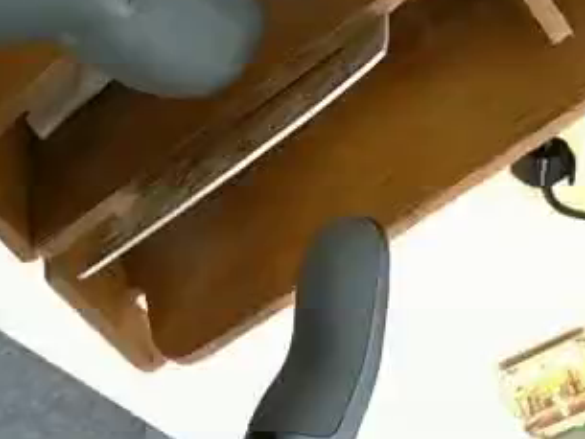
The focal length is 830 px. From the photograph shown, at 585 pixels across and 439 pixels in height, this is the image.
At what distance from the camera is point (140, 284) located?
178mm

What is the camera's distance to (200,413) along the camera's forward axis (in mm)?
415

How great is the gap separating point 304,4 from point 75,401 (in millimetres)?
1553

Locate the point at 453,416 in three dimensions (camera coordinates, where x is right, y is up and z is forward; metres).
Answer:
(0.091, -0.113, 0.476)

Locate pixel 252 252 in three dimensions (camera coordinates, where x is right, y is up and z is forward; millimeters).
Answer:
(-8, -7, 165)

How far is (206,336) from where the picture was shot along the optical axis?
161 millimetres

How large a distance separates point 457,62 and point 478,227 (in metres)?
0.215

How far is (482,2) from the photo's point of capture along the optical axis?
161 millimetres

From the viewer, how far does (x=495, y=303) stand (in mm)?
409

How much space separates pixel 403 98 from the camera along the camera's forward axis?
0.161 metres

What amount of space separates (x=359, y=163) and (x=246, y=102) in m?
0.027

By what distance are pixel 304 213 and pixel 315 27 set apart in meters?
0.037

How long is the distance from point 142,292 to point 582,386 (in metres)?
0.355

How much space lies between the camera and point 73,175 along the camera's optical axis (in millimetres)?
163

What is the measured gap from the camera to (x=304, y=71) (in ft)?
0.461

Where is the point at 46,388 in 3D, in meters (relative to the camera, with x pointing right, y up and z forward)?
(-0.469, -0.322, 1.541)

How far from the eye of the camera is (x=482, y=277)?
391mm
